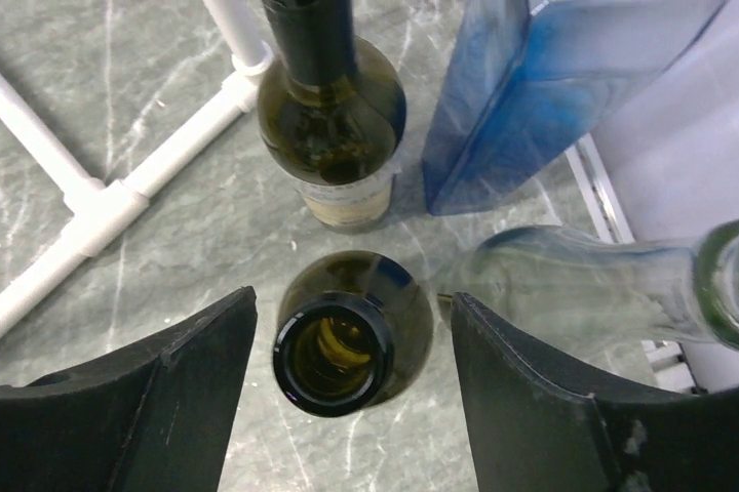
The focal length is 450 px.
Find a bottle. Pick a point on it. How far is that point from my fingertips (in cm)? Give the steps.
Where the fingertips would meet: pixel (351, 299), depth: about 14.9 cm
Bottle: pixel (332, 97), depth: about 18.1 cm
Ahead = object depth - fingertip depth = 18.1 - 14.9 = 3.2 cm
Right of the fingertips: about -0.9 cm
Down from the fingertips: about -7.8 cm
Total distance = sqrt(ahead^2 + right^2 + down^2) = sqrt(3.2^2 + (-0.9)^2 + (-7.8)^2) = 8.5 cm
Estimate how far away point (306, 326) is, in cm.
9.9
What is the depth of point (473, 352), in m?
0.113
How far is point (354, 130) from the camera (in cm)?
20.0
